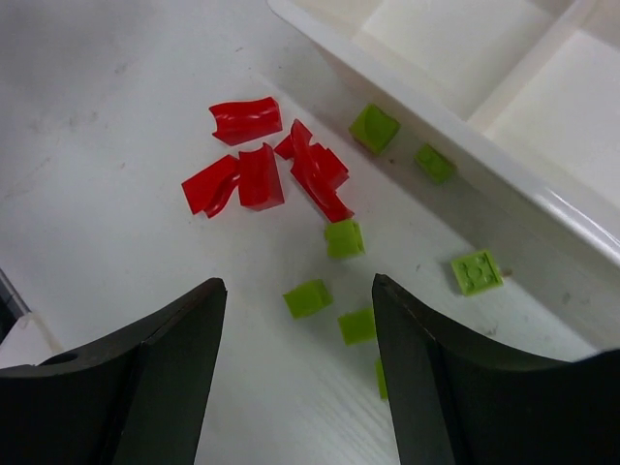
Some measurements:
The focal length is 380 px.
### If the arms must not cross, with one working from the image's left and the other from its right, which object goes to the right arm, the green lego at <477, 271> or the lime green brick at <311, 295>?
the green lego

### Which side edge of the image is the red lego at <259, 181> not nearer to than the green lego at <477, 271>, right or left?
right

